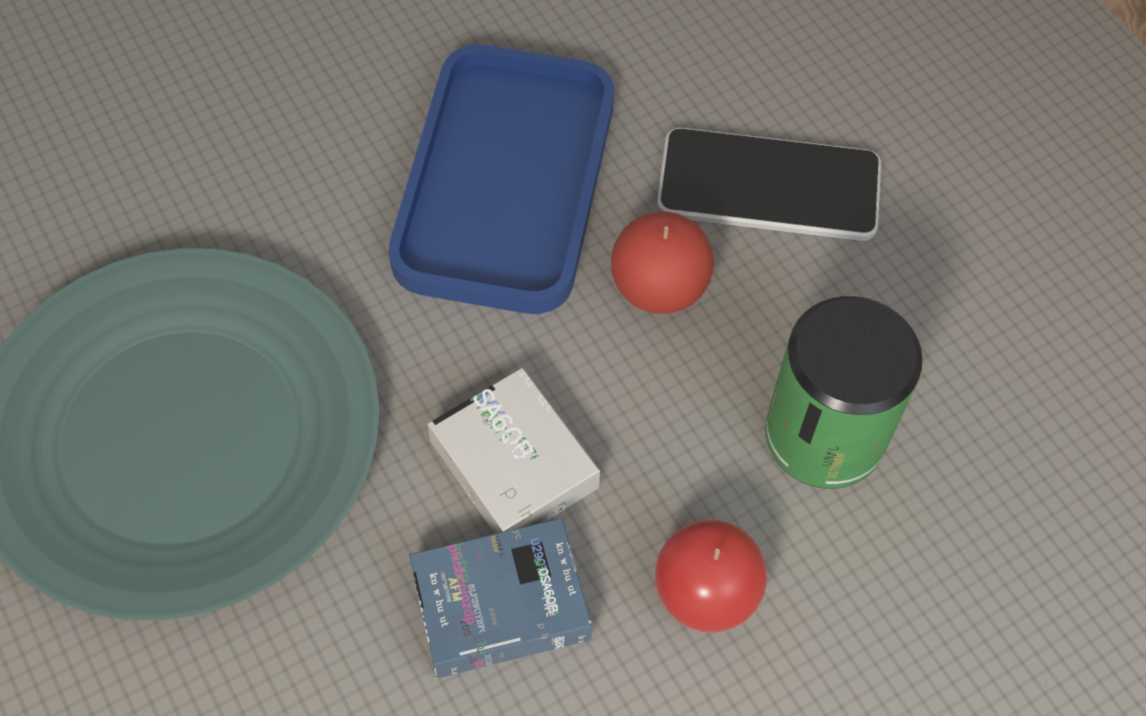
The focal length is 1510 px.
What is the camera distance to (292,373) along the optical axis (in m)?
0.933

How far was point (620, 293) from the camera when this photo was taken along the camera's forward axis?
3.108 ft

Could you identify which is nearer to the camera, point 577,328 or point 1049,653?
point 1049,653

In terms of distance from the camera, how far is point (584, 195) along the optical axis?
98.5 cm

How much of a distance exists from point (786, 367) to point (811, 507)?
10.9 centimetres

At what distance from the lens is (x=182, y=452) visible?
2.984 ft

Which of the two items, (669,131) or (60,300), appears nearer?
(60,300)

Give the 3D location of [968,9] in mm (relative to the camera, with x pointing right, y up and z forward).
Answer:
(284, 251, 1085)

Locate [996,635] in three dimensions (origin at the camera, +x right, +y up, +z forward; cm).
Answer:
(24.3, -15.9, 86.6)

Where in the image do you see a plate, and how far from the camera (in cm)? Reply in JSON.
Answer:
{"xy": [179, 433], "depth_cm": 91.5}

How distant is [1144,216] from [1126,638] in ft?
0.972

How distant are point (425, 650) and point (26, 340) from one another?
31.6cm

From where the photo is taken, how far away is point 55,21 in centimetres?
106.9

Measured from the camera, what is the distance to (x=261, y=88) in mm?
1044

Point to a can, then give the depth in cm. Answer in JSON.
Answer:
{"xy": [842, 390], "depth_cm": 81.5}

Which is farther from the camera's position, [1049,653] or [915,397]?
[915,397]

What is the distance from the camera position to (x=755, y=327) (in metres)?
0.959

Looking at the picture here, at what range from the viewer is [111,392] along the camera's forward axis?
0.928m

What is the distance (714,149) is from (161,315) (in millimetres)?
377
